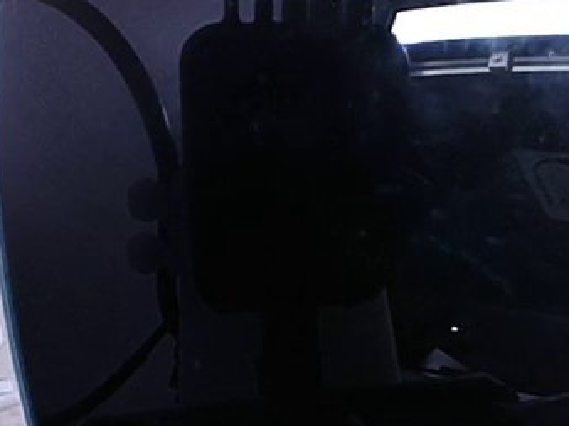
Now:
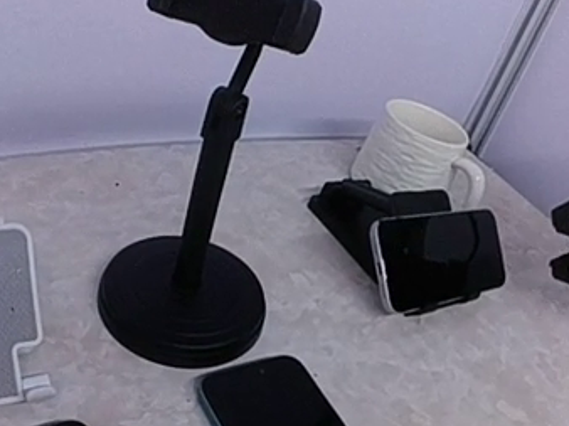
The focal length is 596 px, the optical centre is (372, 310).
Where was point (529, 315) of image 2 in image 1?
hidden
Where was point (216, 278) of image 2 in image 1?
hidden
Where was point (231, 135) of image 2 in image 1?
hidden
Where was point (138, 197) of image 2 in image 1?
hidden
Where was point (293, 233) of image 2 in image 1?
hidden
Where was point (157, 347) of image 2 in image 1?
hidden
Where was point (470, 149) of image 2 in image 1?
hidden
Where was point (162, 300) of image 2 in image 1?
hidden
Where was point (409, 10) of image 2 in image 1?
out of view
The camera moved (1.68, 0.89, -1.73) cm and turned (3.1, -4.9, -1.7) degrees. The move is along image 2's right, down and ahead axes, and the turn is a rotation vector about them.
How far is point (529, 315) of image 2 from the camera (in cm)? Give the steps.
In image 1: hidden, so can't triangulate
Depth ≈ 53.3 cm
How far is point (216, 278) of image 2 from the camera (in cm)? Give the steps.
In image 1: hidden, so can't triangulate
Depth ≈ 39.0 cm
